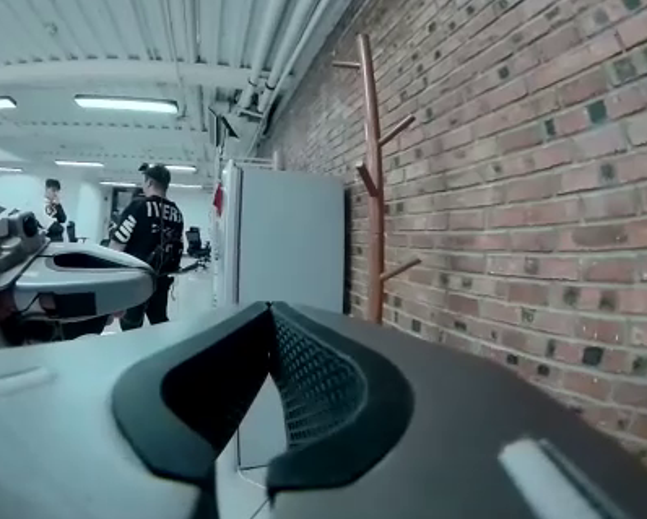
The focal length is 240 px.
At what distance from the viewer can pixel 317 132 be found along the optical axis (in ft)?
4.944

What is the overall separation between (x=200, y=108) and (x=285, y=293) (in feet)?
9.983

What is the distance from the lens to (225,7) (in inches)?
44.13

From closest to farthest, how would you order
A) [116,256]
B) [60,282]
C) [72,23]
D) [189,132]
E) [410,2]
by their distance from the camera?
[60,282]
[116,256]
[410,2]
[72,23]
[189,132]

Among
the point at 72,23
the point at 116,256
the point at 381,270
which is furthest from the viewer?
the point at 72,23

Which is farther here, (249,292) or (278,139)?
(278,139)

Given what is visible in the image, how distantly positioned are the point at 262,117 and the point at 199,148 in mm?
1820

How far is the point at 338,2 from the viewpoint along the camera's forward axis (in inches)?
38.52

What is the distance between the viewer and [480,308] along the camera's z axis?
64.6 cm

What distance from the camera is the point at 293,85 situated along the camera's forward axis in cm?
191.3

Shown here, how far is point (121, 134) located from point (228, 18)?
311.4 centimetres

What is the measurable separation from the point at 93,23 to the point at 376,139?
2.620 metres

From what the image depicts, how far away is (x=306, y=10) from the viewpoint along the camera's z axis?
36.70 inches

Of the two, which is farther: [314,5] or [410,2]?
[314,5]

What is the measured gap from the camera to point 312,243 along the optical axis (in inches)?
42.68

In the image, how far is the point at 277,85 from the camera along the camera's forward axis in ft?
5.578

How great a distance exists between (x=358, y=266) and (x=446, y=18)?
1034 mm

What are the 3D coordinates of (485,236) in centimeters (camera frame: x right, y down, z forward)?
(42.5, -4.0, 61.3)

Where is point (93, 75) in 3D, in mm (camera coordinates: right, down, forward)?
(-2304, -1737, 1320)

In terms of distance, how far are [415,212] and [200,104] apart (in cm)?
316.2

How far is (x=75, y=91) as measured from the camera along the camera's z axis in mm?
1669

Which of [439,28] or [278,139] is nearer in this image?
[439,28]

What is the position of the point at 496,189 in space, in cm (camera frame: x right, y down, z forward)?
(44.4, -15.0, 56.2)
